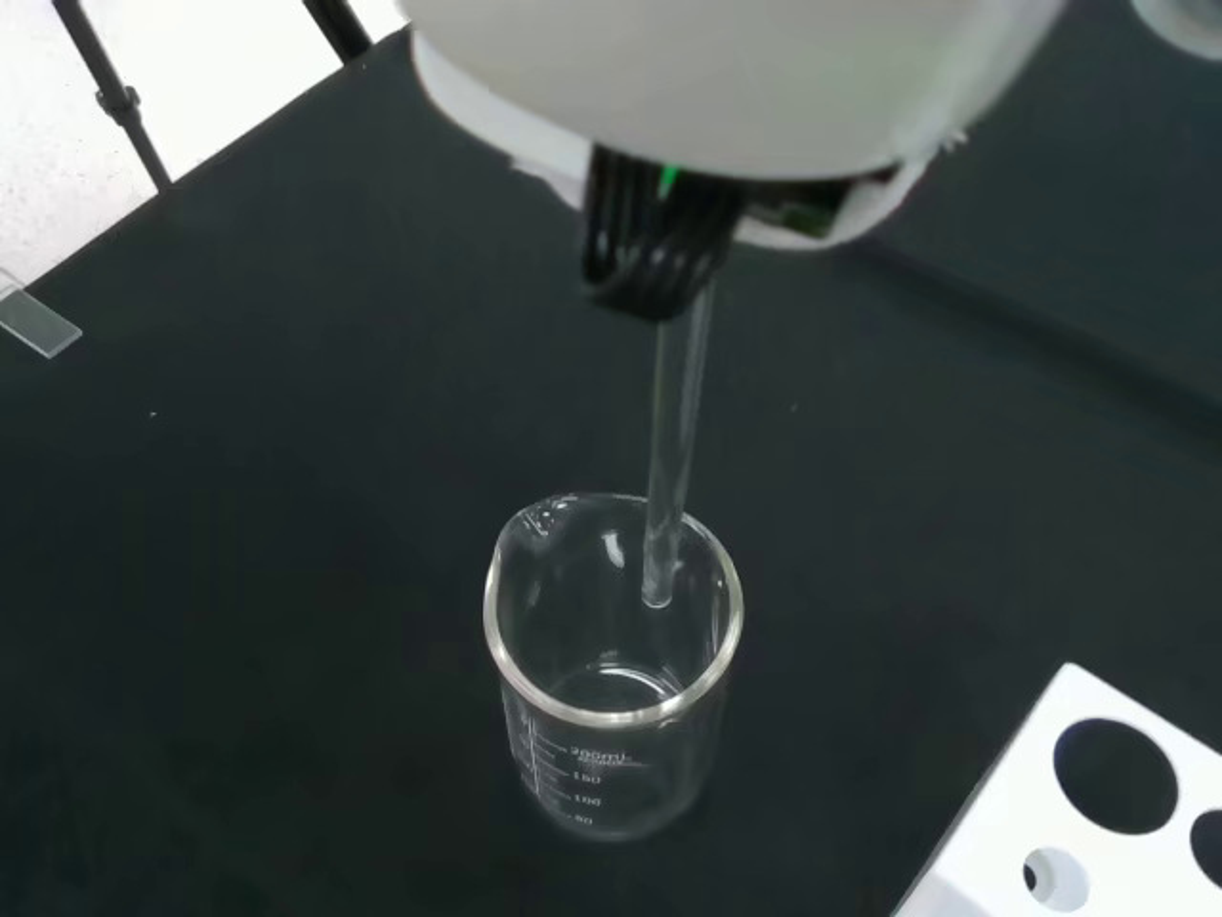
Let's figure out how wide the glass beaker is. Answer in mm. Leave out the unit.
57
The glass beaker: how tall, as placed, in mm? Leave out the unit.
97
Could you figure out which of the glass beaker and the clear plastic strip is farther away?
clear plastic strip
